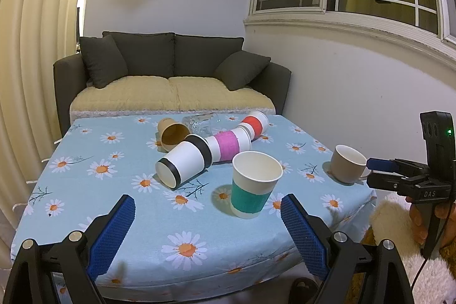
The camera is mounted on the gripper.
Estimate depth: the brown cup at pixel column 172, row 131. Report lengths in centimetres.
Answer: ~43.6cm
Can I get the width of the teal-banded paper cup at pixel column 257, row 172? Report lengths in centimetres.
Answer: ~6.0cm
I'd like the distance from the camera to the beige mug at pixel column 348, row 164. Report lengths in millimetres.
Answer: ~365mm
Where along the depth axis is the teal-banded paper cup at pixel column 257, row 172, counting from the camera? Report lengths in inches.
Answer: ~10.7in
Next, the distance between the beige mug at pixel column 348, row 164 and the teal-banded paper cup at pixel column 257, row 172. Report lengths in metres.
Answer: ~0.271m
